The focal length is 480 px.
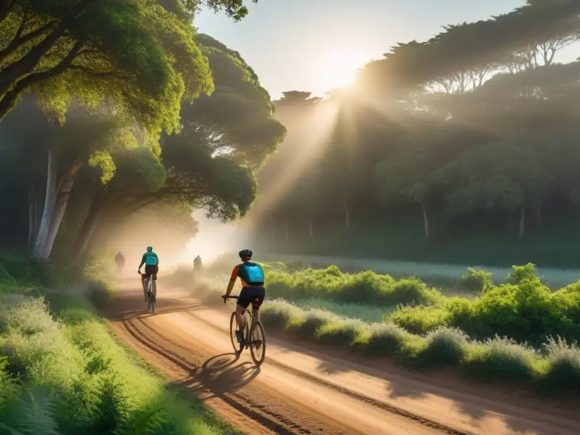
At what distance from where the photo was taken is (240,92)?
28357 mm

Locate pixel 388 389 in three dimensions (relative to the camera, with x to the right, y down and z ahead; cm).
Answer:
(159, 277, 775)

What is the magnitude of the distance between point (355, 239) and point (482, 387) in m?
41.6

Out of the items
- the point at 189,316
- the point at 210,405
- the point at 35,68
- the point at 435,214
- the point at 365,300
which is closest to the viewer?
the point at 210,405

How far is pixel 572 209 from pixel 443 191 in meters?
10.0

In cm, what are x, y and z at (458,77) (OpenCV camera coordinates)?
(1563, -1303, 4484)

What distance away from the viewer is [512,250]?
3478 cm

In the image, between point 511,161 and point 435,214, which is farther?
point 435,214

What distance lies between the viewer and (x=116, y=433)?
4.47 m

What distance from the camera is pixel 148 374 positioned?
26.1ft

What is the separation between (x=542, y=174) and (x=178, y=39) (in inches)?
1232

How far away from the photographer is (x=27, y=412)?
3.90m

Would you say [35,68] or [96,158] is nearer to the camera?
[35,68]

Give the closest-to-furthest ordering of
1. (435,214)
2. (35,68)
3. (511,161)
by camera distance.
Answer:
(35,68) < (511,161) < (435,214)

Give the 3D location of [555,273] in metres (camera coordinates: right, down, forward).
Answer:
(14.76, 3.10, 26.81)

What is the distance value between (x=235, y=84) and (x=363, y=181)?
25487 mm

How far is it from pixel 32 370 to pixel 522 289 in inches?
420

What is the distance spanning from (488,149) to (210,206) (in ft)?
77.9

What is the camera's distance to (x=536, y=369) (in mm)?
7789

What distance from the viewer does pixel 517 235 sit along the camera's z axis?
122ft

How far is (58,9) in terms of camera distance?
9102 mm

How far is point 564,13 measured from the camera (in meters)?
36.3
